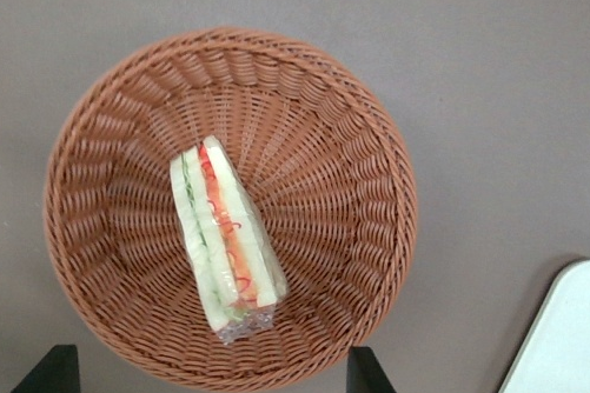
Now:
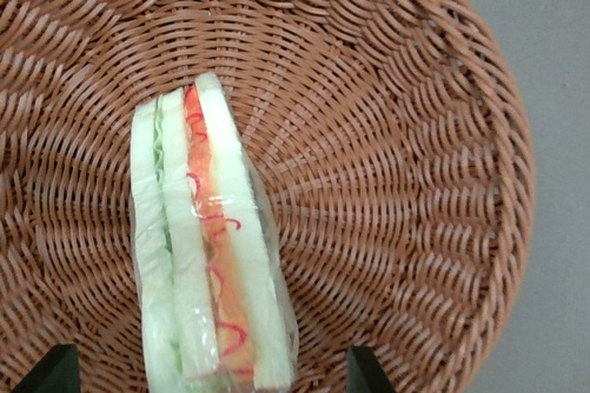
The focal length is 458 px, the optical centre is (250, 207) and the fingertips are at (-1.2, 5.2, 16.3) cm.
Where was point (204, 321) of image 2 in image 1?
[228, 277]
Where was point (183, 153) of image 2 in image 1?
[203, 188]
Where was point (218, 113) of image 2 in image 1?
[219, 161]
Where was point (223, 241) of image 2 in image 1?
[232, 235]
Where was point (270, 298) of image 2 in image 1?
[260, 261]
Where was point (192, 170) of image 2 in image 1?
[210, 198]
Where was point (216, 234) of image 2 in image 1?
[228, 232]
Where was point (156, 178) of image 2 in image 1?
[190, 205]
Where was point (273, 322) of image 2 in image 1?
[264, 273]
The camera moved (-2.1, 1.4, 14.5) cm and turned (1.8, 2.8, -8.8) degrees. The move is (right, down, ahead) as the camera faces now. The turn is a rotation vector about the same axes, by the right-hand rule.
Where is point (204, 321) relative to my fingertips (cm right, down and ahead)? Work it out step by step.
Match in image 1: (228, 277)
Lens distortion: small
With the camera's turn undone = (228, 277) rotated by (-1.8, -2.8, 8.8) degrees = (194, 286)
Parallax in y = 286 - 321 = -35 px
Pixels from centre = 286 - 207 = 79 px
Depth = (focal length · move down - pixels from centre · move ahead) / parallax = (458 · 1.4 - 79 · 14.5) / (-35) = (641.2 - 1145.5) / (-35) = -504.3 / (-35) = 14.4 cm
Right of the camera = (x - centre x) · depth / focal length = (204 - 250) · 14.4 / 458 = -1.4 cm
Down from the camera = (y - centre y) · depth / focal length = (321 - 207) · 14.4 / 458 = 3.6 cm
From the fingertips = (right, down, depth) - fingertips = (-1.4, 3.6, 14.4) - (-1.2, 5.2, 16.3) = (-0.2, -1.6, -1.9) cm
Is that point where the fingertips would close? no
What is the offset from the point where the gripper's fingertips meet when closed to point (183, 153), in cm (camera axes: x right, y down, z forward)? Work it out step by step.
Match in image 1: (203, 188)
Lens distortion: small
With the camera's turn undone = (203, 188) rotated by (-1.8, -2.8, 8.8) degrees = (183, 194)
Parallax in y = 194 - 153 = 41 px
Pixels from centre = 194 - 207 = -13 px
Depth = (focal length · move down - pixels from centre · move ahead) / parallax = (458 · 1.4 - (-13) · 14.5) / 41 = (641.2 - (-188.5)) / 41 = 829.7 / 41 = 20.2 cm
Right of the camera = (x - centre x) · depth / focal length = (183 - 250) · 20.2 / 458 = -3.0 cm
Down from the camera = (y - centre y) · depth / focal length = (153 - 207) · 20.2 / 458 = -2.4 cm
From the fingertips = (right, down, depth) - fingertips = (-3.0, -2.4, 20.2) - (-1.2, 5.2, 16.3) = (-1.8, -7.6, 3.9) cm
Is that point where the fingertips would close? no
